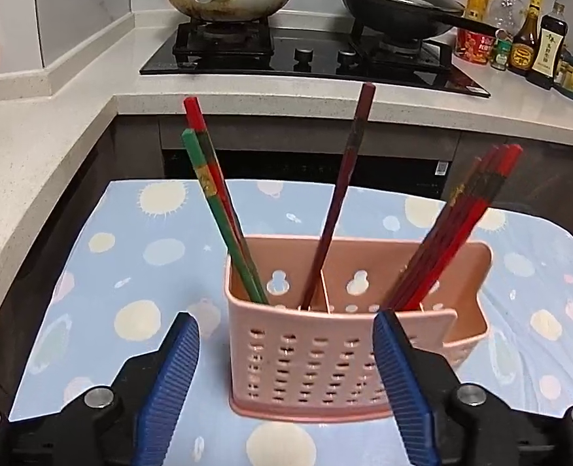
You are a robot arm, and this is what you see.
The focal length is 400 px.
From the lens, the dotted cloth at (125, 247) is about 17.1 inches away.
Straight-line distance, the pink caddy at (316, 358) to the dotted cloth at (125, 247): 11.2 inches.
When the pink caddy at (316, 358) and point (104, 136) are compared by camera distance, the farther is point (104, 136).
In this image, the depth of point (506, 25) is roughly 40.4 inches.
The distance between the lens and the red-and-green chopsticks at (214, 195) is 8.7 inches.
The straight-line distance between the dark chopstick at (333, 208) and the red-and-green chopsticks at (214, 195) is 2.9 inches.
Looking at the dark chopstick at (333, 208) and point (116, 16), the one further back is point (116, 16).
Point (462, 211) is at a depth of 9.3 inches.
